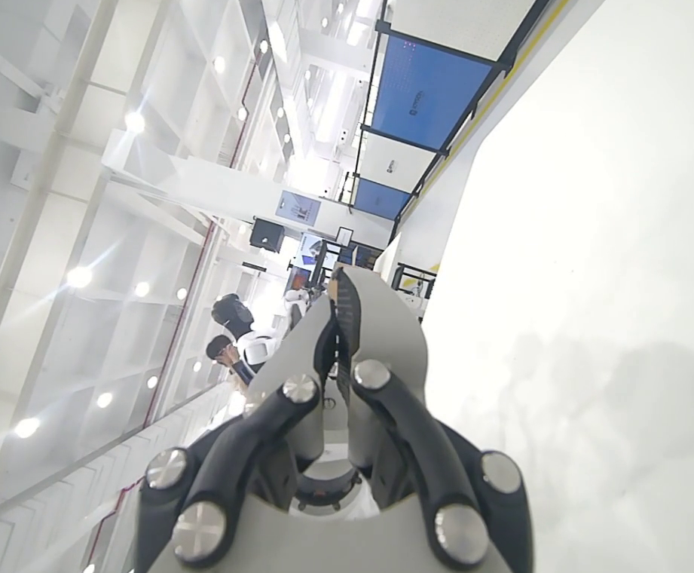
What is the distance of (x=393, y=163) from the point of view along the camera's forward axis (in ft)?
12.653

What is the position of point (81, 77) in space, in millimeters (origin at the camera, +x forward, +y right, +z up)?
(4082, -3142, 2476)

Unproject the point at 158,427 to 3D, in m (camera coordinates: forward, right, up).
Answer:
(5.455, -3.095, -2.347)

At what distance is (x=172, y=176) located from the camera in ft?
15.334

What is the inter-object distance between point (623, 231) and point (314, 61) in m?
7.669

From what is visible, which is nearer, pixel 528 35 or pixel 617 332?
pixel 617 332

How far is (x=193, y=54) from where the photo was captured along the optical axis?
531.1cm

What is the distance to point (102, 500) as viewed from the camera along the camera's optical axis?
4751 mm

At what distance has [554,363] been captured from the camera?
26.3 cm

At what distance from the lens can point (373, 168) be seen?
403.0 cm

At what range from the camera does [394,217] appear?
4.971 metres

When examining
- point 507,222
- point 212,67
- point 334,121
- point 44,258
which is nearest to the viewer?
point 507,222

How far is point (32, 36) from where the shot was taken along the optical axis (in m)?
3.579

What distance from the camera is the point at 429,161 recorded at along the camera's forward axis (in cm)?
367.6

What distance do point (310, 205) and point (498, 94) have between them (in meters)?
2.715

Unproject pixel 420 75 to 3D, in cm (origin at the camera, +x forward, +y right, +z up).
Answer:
(277.6, 59.6, 166.8)

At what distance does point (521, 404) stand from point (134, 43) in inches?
228.05

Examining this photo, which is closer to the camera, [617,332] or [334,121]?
[617,332]

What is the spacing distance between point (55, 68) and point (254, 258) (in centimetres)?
354.9

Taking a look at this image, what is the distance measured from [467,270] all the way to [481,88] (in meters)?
2.843

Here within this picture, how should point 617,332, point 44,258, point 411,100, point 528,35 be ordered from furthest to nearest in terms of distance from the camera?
point 44,258 > point 411,100 > point 528,35 > point 617,332

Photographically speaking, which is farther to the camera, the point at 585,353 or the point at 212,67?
the point at 212,67

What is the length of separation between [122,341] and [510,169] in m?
5.704
